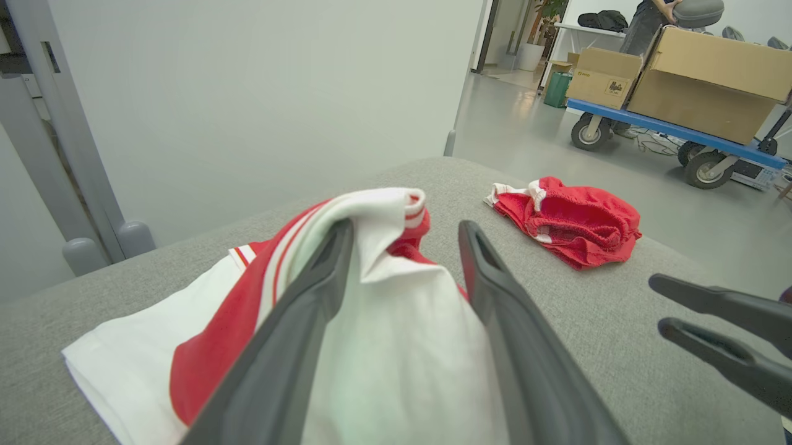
[request] Grasp planning: width of the garment seen at column 578, row 220? Roughly is fine.
[reply] 82 mm
[request] How far back from the lens is the garment seen at column 578, row 220? Roughly is fine.
[reply] 339 mm
[request] Please report the distance between the lens and the blue cart. Roughly is fine.
[reply] 1798 mm
